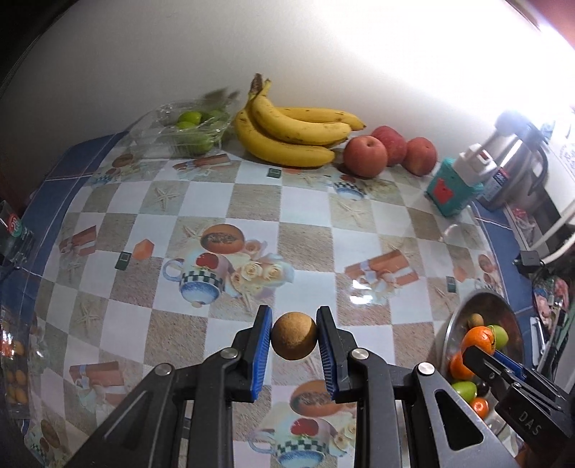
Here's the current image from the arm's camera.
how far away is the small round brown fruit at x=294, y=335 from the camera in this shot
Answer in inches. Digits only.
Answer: 4.0
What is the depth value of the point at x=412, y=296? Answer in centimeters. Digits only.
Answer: 24.7
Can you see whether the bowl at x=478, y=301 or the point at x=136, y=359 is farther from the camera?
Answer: bowl at x=478, y=301
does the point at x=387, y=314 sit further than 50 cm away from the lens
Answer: No
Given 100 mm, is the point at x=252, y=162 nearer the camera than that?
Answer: No
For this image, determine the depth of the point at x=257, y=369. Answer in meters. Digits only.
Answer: 0.070
